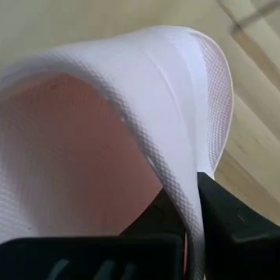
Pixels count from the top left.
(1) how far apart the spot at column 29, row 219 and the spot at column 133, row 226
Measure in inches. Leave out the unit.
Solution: 3.3
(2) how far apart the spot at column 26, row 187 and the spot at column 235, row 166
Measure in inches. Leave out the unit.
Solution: 10.5
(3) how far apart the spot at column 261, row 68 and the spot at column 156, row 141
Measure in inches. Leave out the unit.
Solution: 11.5
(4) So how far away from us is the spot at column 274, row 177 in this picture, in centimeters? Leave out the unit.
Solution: 33.2
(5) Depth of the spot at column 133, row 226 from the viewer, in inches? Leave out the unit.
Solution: 2.5
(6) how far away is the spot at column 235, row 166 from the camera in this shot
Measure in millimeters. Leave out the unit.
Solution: 322
